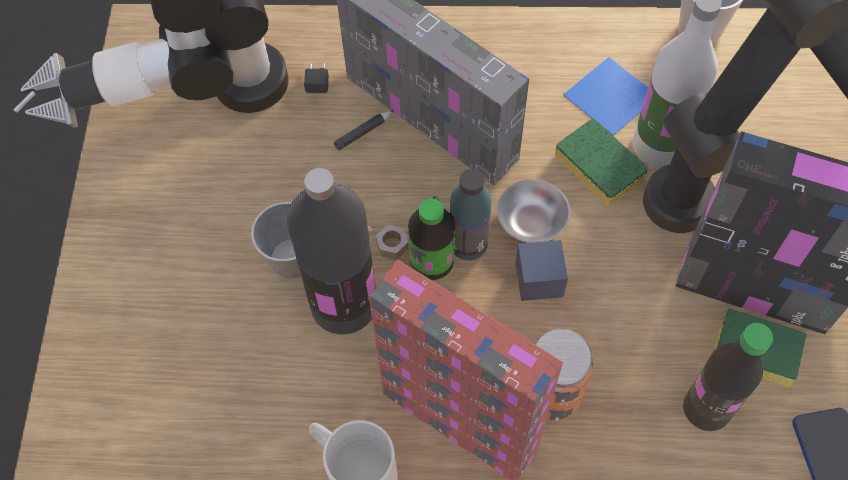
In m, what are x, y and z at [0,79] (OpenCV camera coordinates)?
(-0.995, -0.377, 2.424)

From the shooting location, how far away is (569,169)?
143.5 cm

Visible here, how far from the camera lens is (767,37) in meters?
1.10

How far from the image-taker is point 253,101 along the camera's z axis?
1.46 meters

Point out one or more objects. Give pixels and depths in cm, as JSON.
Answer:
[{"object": "bottle", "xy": [471, 215], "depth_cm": 126.9}]

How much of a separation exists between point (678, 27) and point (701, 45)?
1.062 ft

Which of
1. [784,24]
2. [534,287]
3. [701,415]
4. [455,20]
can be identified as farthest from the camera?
[455,20]

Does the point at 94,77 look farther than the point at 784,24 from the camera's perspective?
Yes

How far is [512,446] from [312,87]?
63.2 cm

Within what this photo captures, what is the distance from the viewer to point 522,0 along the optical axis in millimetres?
2512

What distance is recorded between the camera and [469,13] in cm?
157.0

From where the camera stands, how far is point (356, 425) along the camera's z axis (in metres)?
1.18

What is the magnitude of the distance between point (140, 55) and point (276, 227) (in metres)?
0.29

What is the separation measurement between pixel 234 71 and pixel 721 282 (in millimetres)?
715

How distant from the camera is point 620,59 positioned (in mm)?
1526

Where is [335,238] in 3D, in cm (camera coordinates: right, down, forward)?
(-9.6, -0.2, 111.4)

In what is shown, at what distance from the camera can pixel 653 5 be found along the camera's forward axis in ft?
8.20

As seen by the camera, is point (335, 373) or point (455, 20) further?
point (455, 20)
